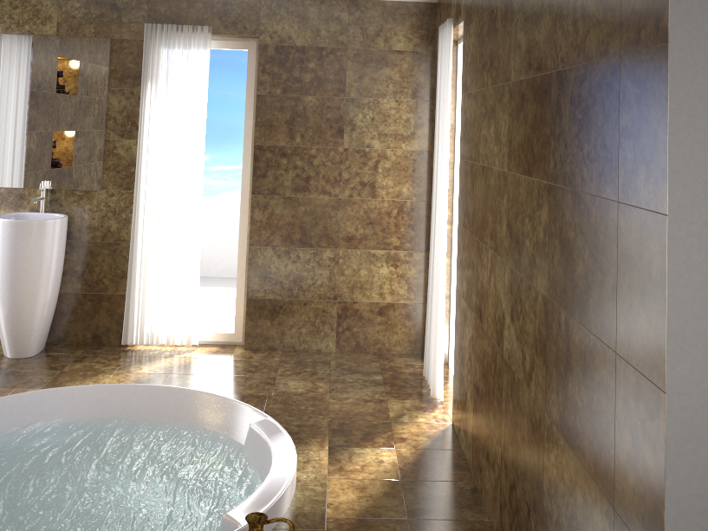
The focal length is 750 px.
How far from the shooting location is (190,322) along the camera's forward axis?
17.8 ft

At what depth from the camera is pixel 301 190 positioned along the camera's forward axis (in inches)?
211

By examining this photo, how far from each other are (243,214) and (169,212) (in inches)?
20.2

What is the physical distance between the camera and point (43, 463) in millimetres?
3572

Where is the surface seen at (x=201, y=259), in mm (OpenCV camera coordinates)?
(-1581, -74, 8025)

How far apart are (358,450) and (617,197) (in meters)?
2.51

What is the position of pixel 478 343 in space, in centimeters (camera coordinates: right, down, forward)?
(57, 34, 362)

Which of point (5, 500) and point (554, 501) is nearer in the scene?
point (554, 501)

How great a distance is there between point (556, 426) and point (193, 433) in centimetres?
208

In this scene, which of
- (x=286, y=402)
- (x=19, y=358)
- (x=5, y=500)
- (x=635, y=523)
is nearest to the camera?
(x=635, y=523)

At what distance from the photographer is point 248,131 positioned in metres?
5.36

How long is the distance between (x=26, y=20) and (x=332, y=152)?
237 cm

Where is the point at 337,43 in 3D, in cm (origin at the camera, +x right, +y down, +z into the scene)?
(-12, -155, 516)

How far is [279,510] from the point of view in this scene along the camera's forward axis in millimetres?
3081

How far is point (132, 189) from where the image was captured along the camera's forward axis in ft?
17.4

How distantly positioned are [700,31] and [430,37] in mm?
3849

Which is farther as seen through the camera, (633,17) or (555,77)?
(555,77)

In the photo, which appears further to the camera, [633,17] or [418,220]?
[418,220]

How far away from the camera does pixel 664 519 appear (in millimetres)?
1669

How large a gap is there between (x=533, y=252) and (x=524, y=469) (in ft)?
2.42

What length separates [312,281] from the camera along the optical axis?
17.9ft

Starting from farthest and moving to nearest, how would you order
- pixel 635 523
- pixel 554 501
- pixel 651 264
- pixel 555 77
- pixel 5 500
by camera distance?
1. pixel 5 500
2. pixel 554 501
3. pixel 555 77
4. pixel 635 523
5. pixel 651 264

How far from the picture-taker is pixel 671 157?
1.54 meters
